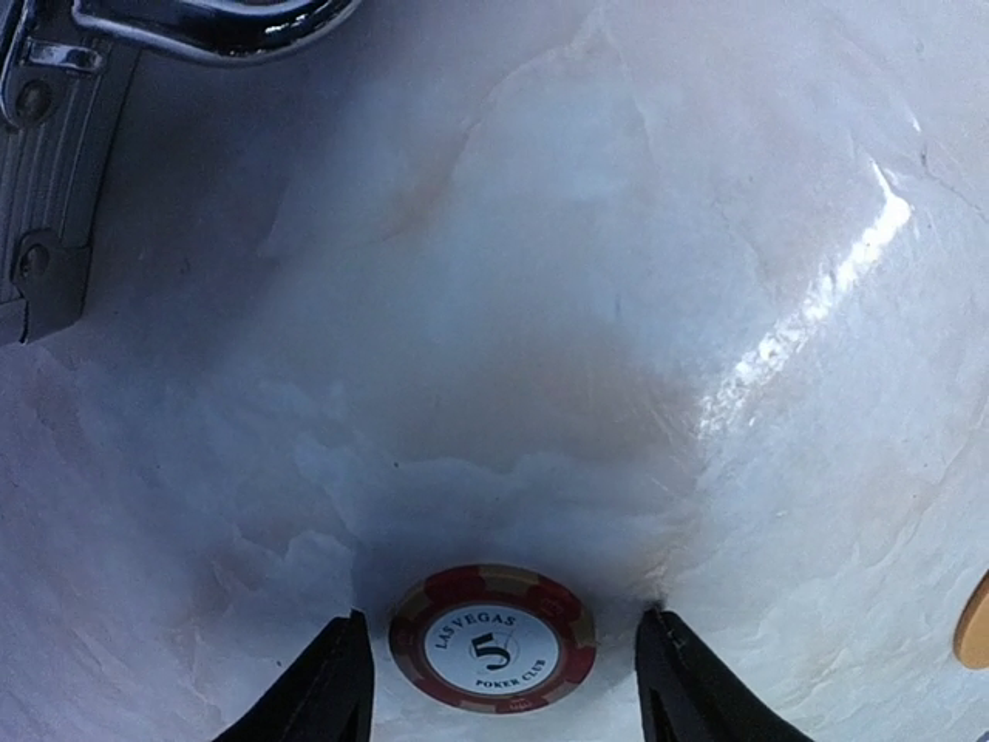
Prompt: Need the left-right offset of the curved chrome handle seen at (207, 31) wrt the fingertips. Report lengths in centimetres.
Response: 3.7 cm to the left

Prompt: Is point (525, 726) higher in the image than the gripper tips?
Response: no

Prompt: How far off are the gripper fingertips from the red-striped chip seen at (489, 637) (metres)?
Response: approximately 0.003 m

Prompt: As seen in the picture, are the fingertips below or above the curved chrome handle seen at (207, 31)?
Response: below

